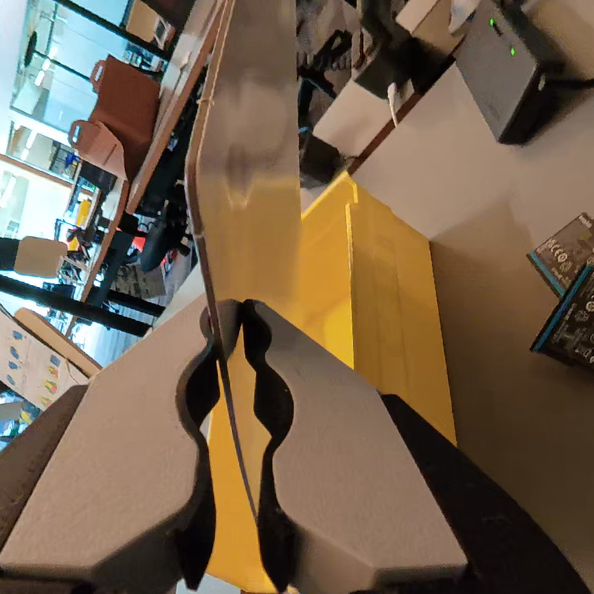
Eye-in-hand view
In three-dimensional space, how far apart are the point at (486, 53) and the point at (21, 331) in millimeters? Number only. 923
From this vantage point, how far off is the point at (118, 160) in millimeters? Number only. 2190
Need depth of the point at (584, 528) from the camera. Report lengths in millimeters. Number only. 263
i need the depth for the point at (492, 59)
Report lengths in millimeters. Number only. 416
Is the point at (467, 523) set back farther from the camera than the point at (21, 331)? No
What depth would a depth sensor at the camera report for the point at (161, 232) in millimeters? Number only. 2874
